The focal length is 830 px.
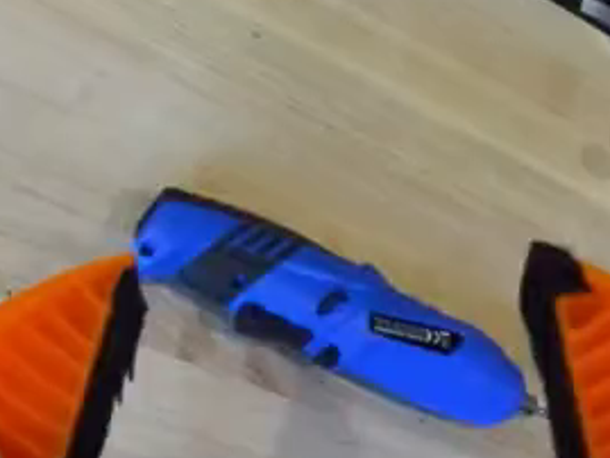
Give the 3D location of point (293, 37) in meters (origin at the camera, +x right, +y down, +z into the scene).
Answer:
(-0.006, -0.104, 0.452)

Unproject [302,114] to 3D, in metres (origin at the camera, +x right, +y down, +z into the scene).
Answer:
(-0.001, -0.061, 0.438)

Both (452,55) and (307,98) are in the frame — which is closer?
(307,98)

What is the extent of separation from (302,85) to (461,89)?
0.108 meters

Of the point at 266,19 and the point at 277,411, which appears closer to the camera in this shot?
the point at 277,411

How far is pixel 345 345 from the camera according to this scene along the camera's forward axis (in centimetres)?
36.5

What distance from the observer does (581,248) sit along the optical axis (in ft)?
1.635

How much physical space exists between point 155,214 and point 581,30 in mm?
354

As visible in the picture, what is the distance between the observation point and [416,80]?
48.2 cm

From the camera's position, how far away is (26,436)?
0.126m

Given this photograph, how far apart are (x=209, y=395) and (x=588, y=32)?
0.372 meters

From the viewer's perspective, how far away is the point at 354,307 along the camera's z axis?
0.366 meters

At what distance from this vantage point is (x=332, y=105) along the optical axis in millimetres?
449

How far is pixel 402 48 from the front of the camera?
19.10 inches

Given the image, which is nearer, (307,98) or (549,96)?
(307,98)

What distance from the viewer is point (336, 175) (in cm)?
43.5

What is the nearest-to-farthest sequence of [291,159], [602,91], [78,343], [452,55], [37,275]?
1. [78,343]
2. [37,275]
3. [291,159]
4. [452,55]
5. [602,91]

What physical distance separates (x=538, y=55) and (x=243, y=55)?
0.210 metres

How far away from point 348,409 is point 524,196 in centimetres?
18.0

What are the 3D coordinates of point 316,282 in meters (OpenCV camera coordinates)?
(0.005, 0.023, 0.363)

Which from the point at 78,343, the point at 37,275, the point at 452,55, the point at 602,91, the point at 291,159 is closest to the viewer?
the point at 78,343

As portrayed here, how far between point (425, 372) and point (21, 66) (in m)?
0.229

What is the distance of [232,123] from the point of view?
41.8 centimetres
